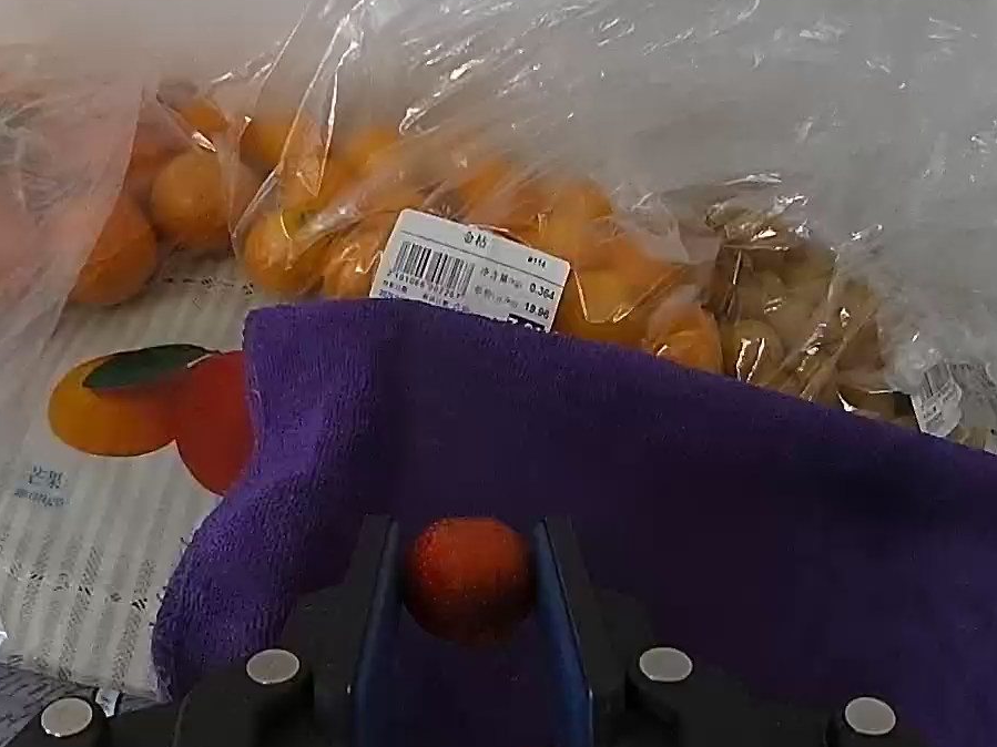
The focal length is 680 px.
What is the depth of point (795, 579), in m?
0.18
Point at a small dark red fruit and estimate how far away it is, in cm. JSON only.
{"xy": [467, 577], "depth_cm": 10.7}
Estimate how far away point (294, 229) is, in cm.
21.0
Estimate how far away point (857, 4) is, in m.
0.20
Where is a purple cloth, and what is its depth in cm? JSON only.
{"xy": [753, 480], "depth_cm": 18.3}
